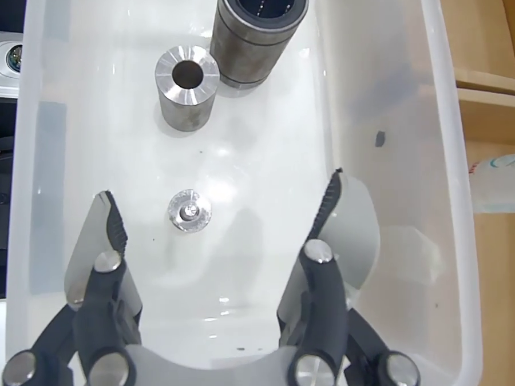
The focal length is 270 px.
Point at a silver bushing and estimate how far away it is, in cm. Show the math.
Pixel: (186, 94)
Edge pixels: (157, 88), (217, 88)
Size in pixels = 217 − 157 = 60 px
Physical size ≈ 3.5 cm
Distance = focal length × physical size ÷ size in pixels = 270 × 3.5 ÷ 60 = 15.8 cm
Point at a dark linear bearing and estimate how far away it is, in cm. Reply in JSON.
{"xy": [258, 18], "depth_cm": 14.8}
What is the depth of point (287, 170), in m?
0.216
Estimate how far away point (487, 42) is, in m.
0.249
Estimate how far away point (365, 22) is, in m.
0.178
